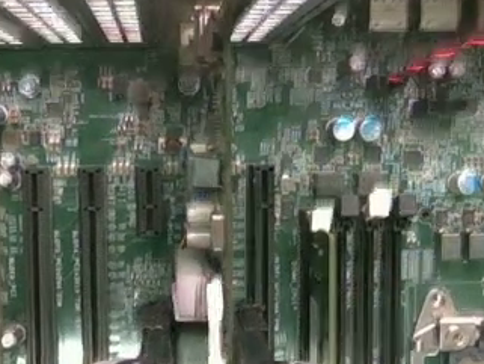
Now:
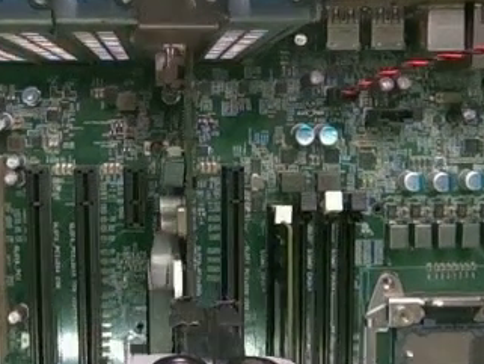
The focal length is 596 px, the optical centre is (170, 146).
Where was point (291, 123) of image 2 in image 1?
[326, 116]
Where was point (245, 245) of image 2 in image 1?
[274, 256]
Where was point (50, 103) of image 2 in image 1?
[51, 94]
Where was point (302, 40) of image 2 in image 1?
[339, 20]
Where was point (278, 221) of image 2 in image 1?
[314, 228]
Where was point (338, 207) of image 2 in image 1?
[383, 212]
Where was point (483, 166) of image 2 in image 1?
out of view
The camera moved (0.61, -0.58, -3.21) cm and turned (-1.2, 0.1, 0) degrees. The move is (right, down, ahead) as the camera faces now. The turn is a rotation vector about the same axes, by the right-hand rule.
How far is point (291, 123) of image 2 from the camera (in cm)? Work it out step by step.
Same point in image 1: (326, 116)
Lens distortion: small
With the camera's turn undone = (326, 116) rotated by (1.2, -0.1, 0) degrees = (325, 103)
Disparity in x = 325 - 291 = 34 px
Pixels from centre = 325 - 170 = 155 px
Depth = (focal length * move right - pixels from centre * move ahead) / disparity = (596 * 0.61 - 155 * (-3.21)) / 34 = (363.56 - (-497.55)) / 34 = 861.11 / 34 = 25.3 cm
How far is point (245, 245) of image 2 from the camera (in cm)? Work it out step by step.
Same point in image 1: (274, 256)
Lens distortion: small
With the camera's turn undone = (274, 256) rotated by (1.2, -0.1, 0) degrees = (273, 243)
Disparity in x = 273 - 245 = 28 px
Pixels from centre = 273 - 170 = 103 px
Depth = (focal length * move right - pixels from centre * move ahead) / disparity = (596 * 0.61 - 103 * (-3.21)) / 28 = (363.56 - (-330.63)) / 28 = 694.19 / 28 = 24.8 cm
